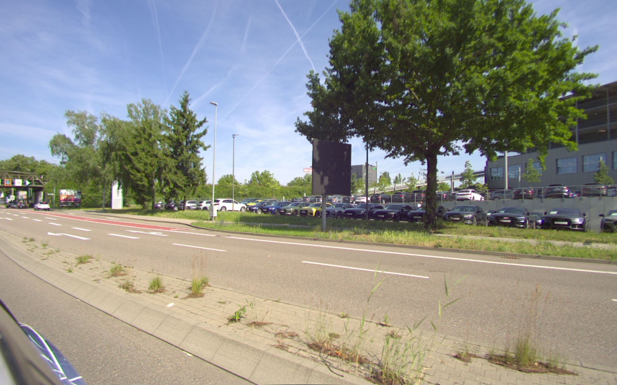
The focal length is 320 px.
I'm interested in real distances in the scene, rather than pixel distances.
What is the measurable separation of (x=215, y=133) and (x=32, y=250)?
68.5 feet

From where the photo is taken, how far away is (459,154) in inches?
706

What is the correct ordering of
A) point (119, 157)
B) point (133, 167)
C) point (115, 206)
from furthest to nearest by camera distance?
1. point (115, 206)
2. point (119, 157)
3. point (133, 167)

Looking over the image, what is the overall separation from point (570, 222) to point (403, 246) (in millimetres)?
10675

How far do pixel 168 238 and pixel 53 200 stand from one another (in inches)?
3009

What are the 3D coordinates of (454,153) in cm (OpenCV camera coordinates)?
(844, -206, 1794)

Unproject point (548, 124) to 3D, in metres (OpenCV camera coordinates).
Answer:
(9.31, -2.49, 12.18)

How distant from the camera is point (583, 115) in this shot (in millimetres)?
11584

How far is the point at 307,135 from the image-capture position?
17.4 meters

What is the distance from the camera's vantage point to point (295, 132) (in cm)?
1811

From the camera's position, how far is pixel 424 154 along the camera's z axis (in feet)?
60.3

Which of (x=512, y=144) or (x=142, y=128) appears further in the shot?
(x=142, y=128)

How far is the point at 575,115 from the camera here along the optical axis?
11.7 meters

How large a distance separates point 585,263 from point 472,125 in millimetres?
9646

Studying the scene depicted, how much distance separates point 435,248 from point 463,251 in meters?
0.92

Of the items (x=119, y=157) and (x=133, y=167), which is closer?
(x=133, y=167)

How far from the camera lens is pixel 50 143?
2271 inches

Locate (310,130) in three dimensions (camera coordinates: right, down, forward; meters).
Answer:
(0.37, -3.32, 17.95)

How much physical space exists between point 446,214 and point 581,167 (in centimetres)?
5869

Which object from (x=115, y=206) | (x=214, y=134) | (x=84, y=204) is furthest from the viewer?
(x=84, y=204)

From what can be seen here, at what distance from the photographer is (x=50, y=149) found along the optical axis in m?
57.3

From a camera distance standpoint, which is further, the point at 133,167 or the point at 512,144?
the point at 133,167

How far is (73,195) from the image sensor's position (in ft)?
225
